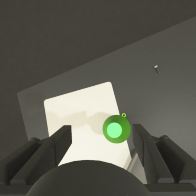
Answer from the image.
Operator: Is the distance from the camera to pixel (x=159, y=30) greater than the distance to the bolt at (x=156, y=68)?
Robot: yes
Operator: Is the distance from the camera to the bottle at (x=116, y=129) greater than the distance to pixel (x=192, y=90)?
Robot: no
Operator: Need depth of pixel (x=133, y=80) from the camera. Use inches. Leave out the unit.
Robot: 19.4
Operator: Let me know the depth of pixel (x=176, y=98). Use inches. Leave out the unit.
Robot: 17.8
